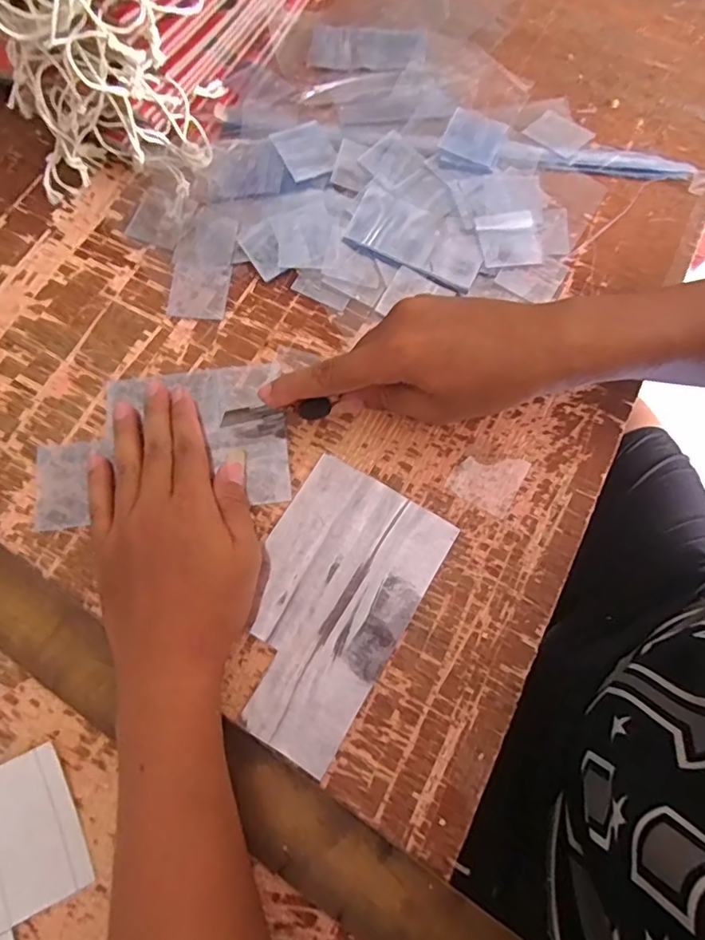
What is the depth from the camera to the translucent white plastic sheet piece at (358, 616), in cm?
33.2
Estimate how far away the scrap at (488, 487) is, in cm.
35.9
